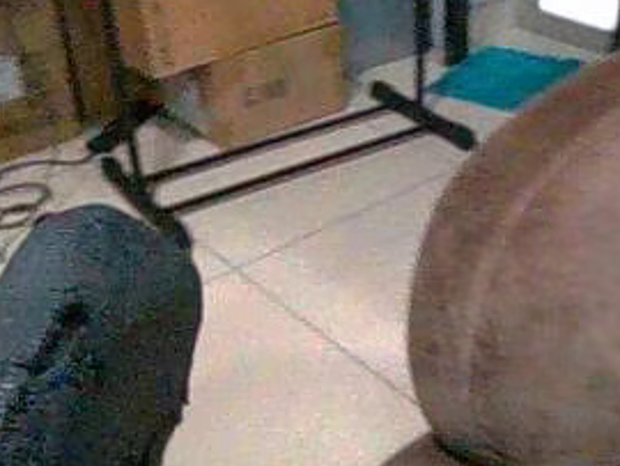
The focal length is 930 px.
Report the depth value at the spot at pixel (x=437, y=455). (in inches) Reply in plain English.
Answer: The camera sees the spot at pixel (x=437, y=455) at a depth of 28.3 in.
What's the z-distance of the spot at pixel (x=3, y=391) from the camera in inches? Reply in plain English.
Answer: The camera depth at the spot at pixel (x=3, y=391) is 2.8 in.
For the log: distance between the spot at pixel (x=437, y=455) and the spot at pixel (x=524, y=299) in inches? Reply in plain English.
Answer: distance from the spot at pixel (x=437, y=455) to the spot at pixel (x=524, y=299) is roughly 6.6 in
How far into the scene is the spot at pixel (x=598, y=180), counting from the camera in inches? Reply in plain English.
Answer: Relative to the camera, the spot at pixel (x=598, y=180) sits at a depth of 24.0 in.
